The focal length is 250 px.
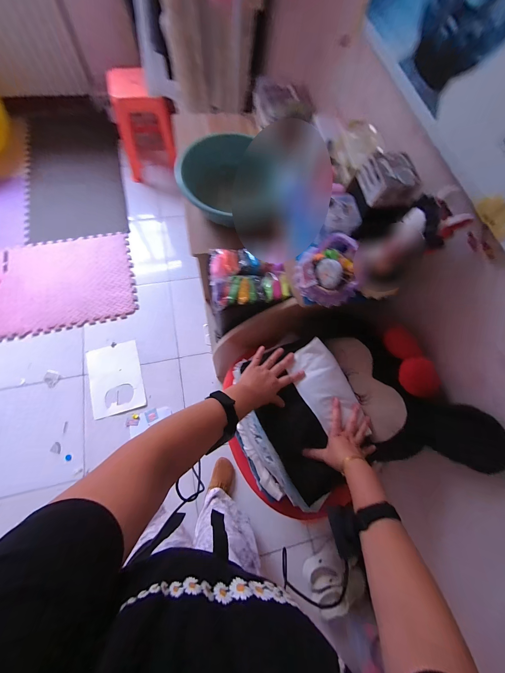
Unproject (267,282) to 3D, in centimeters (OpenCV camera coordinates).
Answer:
(3.5, -12.8, 58.7)

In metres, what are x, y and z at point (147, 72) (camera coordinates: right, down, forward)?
(-0.593, -1.487, 1.387)

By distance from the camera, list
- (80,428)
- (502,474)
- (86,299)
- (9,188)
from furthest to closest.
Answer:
(9,188), (86,299), (80,428), (502,474)

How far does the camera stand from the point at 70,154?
5.496 ft

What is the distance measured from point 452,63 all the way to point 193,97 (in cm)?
144.5

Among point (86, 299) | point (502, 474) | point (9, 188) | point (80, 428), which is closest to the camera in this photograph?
point (502, 474)

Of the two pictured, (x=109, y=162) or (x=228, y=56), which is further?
(x=109, y=162)

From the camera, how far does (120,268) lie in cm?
161.4

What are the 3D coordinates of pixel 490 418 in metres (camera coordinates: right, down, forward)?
(0.468, 0.162, 0.487)

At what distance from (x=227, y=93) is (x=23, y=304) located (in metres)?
1.76

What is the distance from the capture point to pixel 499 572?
0.52m

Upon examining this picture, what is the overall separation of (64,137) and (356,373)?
227.9 centimetres

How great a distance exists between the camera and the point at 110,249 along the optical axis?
1657mm

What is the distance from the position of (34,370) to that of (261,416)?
1520 millimetres

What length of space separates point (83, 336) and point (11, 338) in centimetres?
41.5

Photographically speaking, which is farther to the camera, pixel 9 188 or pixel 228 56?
pixel 9 188

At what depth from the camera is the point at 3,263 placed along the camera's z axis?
160.4 cm

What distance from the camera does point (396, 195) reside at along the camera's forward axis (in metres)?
0.48

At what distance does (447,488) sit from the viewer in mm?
620

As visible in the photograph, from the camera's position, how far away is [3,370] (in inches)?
54.58

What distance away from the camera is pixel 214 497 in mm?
1144

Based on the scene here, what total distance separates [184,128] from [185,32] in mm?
585

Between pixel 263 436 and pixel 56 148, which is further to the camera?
pixel 56 148
